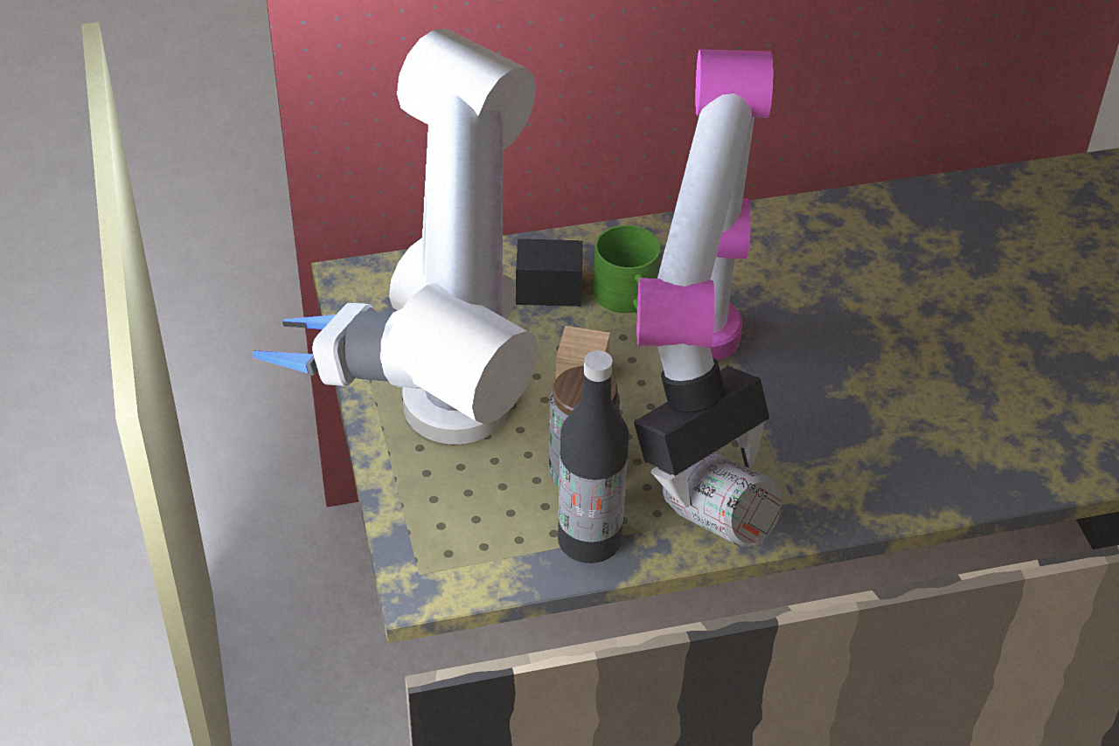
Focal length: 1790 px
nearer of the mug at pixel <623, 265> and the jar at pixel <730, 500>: the jar
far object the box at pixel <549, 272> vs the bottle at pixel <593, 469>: the box
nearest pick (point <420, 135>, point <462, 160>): point <462, 160>
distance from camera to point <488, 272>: 5.8 ft
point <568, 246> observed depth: 7.8 ft
